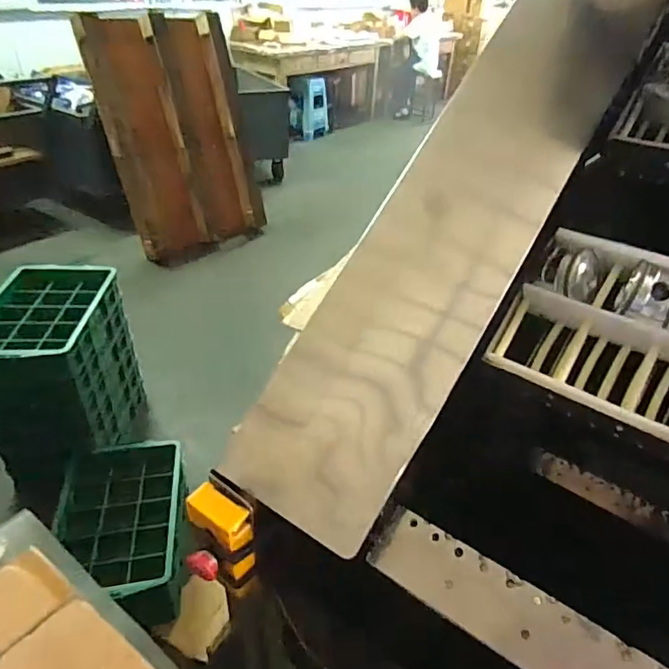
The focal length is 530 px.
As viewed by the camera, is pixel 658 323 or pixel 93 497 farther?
pixel 93 497

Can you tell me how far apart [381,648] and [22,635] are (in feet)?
1.43

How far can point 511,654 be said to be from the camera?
0.49m

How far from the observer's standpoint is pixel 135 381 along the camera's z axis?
81.90 inches

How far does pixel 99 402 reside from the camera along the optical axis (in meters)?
1.73

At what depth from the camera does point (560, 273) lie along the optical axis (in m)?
0.66

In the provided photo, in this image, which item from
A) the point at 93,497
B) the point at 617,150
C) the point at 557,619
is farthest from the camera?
the point at 93,497

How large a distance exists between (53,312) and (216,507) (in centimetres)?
135.5

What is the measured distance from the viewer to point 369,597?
2.438ft

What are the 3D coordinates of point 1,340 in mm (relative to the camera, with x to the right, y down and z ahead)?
(-948, 18, 1567)

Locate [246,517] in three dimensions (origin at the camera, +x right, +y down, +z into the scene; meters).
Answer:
(-0.098, 0.205, 0.592)

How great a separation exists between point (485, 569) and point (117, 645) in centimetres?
39.9

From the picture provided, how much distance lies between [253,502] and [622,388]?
0.47 m

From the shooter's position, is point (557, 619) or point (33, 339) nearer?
point (557, 619)

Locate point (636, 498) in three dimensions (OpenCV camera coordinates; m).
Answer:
(0.405, 0.219, 0.684)

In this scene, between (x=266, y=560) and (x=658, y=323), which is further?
(x=266, y=560)

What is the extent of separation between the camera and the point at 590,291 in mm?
685

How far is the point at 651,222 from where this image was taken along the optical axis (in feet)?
2.62

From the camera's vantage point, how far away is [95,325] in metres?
1.71

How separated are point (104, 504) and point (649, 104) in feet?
5.38

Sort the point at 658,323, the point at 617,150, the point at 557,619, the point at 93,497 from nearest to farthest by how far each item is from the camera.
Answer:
the point at 557,619, the point at 658,323, the point at 617,150, the point at 93,497

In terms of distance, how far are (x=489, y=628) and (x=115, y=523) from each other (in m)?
1.39

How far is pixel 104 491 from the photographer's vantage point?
5.275 feet
